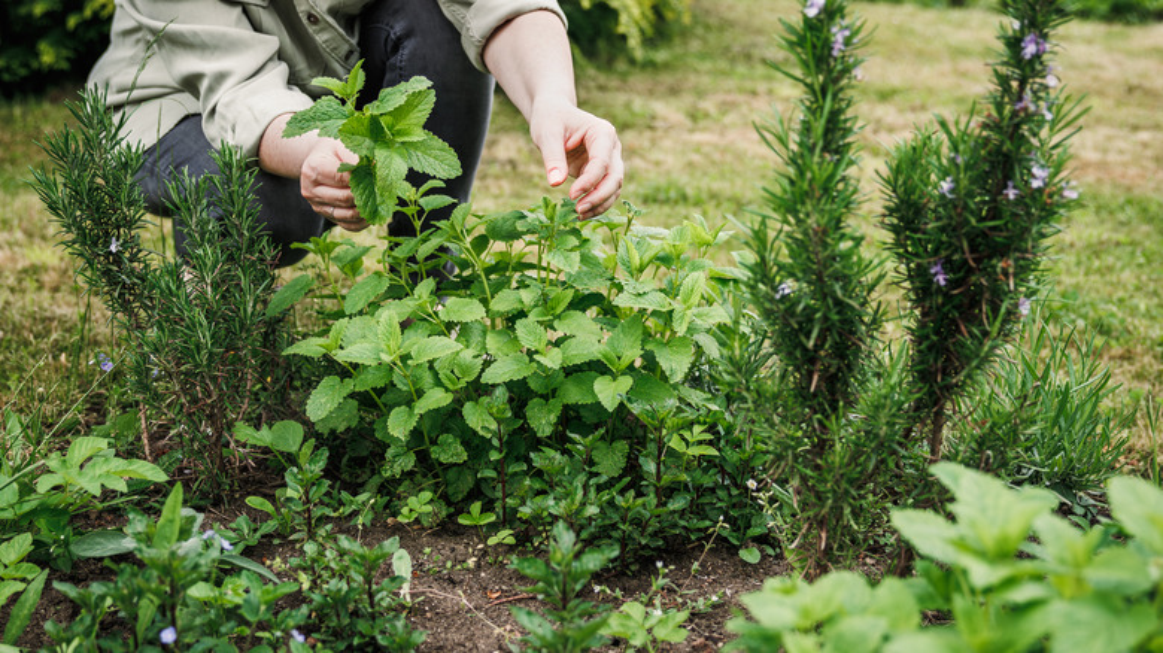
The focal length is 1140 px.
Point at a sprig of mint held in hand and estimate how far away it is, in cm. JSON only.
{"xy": [379, 139], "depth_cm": 126.9}
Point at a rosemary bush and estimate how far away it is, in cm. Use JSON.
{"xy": [170, 300], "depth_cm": 130.6}
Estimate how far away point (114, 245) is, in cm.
131.8
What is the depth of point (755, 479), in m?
1.380
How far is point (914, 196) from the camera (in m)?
1.086
